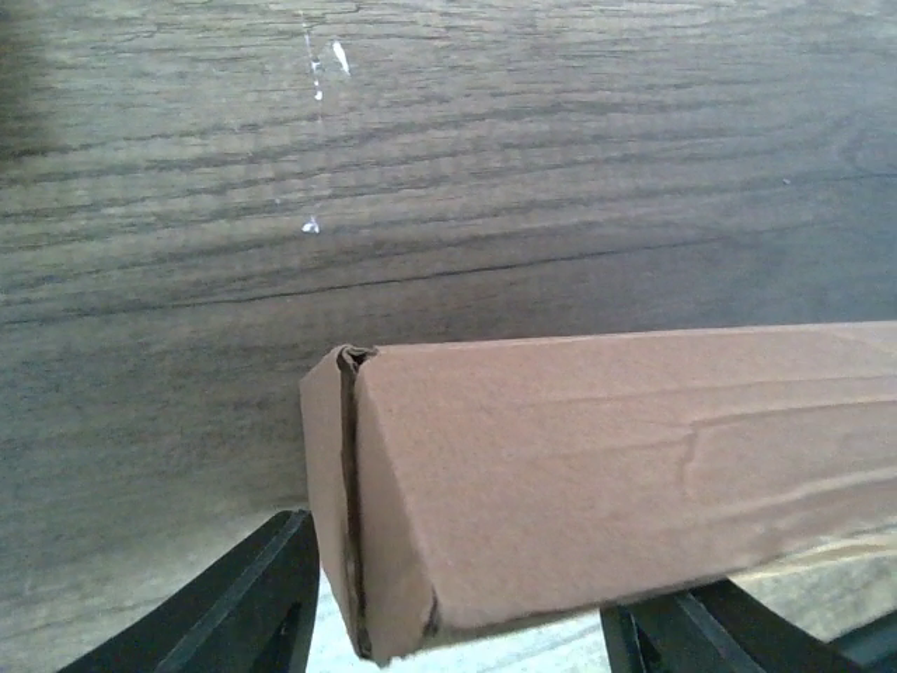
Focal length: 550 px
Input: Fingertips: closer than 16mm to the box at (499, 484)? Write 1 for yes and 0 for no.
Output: 0
